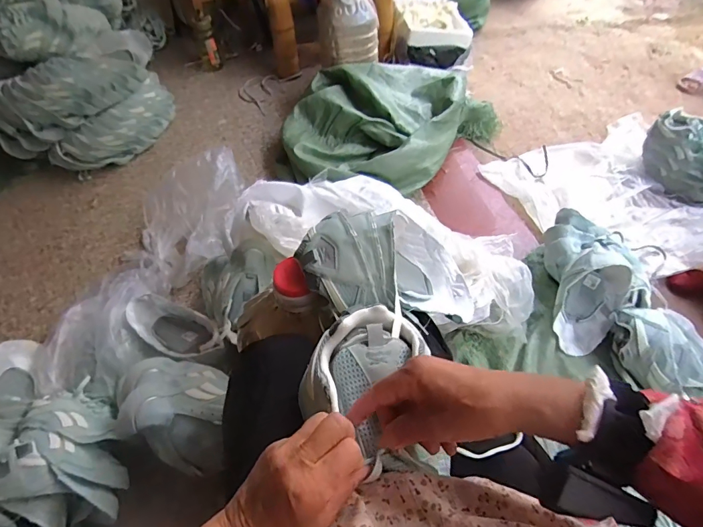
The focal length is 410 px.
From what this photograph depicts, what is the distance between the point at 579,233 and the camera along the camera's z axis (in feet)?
3.065

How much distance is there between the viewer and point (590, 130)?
5.021 ft

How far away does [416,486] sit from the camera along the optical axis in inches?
12.72

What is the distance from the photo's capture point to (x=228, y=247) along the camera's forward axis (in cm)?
91.0

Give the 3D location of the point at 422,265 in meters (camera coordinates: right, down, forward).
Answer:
(0.110, 0.004, 0.627)

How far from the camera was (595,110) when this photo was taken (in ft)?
5.298

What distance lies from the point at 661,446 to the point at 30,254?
4.562 ft

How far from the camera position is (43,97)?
4.005 feet

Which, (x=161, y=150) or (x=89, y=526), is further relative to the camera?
(x=161, y=150)

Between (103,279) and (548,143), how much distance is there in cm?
146.6

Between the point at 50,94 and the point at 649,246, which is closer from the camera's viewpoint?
the point at 649,246

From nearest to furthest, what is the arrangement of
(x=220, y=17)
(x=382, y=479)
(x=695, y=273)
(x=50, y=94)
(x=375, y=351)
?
(x=382, y=479) → (x=375, y=351) → (x=695, y=273) → (x=50, y=94) → (x=220, y=17)

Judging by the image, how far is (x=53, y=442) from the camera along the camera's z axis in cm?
68.1

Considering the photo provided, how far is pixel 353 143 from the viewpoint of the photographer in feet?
4.094

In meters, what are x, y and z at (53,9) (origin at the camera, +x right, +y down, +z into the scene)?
(-0.893, -0.762, 1.219)

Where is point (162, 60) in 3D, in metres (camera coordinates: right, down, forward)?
(-0.905, -0.973, 1.945)

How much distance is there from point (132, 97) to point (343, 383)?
1423 mm

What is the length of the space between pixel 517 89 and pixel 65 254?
1.771 metres

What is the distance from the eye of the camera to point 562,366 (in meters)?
0.846

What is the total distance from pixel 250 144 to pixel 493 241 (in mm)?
898

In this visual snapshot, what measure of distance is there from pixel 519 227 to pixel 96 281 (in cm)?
113.7

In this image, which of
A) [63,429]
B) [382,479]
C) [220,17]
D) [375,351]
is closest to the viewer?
[382,479]

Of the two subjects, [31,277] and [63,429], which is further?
[31,277]
